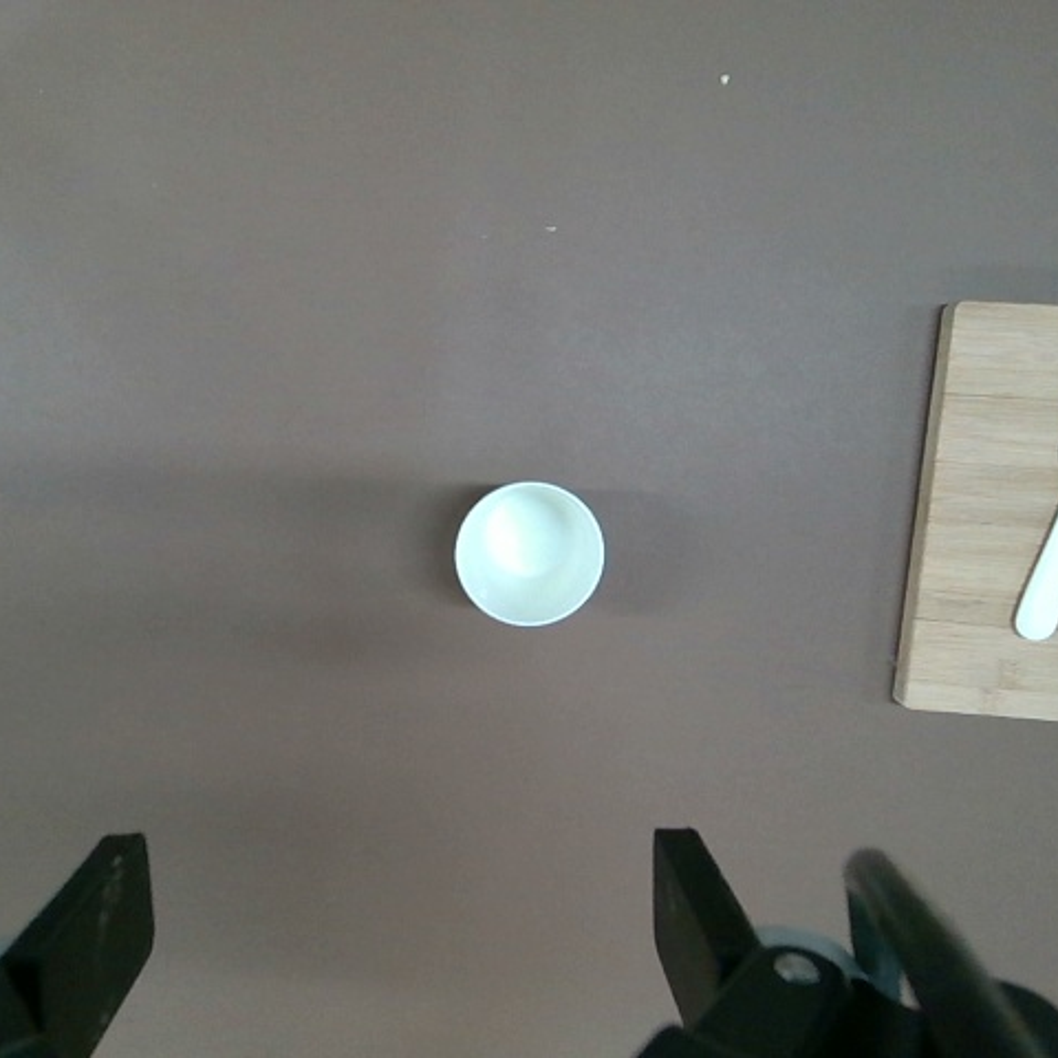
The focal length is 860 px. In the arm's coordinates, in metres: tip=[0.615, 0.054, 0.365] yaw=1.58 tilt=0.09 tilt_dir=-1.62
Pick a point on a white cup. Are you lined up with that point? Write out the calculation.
White cup: at (527, 541)
Spot straight below the gripper: (486, 575)
Gap right in the picture ~ 0.024 m
Gap up in the picture ~ 0.014 m
Picture right, in the arm's axes = (cos(yaw), sin(yaw)) = (cos(1.58), sin(1.58)) = (-0.009, 1.000)
Picture up, in the arm's axes = (-sin(yaw), cos(yaw)) = (-1.000, -0.009)
Move = gap right * picture right + gap up * picture up = 0.024 * (-0.009, 1.000) + 0.014 * (-1.000, -0.009) = (-0.014, 0.024) m
Target = tip + move = (0.615, 0.054) + (-0.014, 0.024) = (0.601, 0.078) m
Distance to move = sqrt((-0.014)**2 + 0.024**2) = 0.028 m
Lined up (within 0.02 m)? 0.028 >= 0.02, so no
